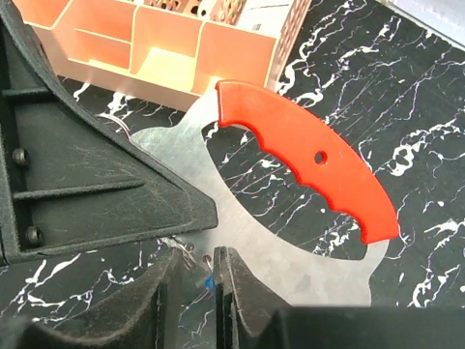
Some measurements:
1. In gripper-forward terms, how far away is the orange slotted organiser seen at (x=147, y=47) from the tips?
About 14.5 inches along the axis.
2. Along the approach direction, how far is the red grip seen at (x=319, y=158) past the fingertips?
About 2.0 inches, forward only.
3. Say whether the red grip seen at (x=319, y=158) is left of the gripper. (Y/N)
N
4. Is the orange slotted organiser seen at (x=147, y=47) left or right of the robot hand?
That's left.
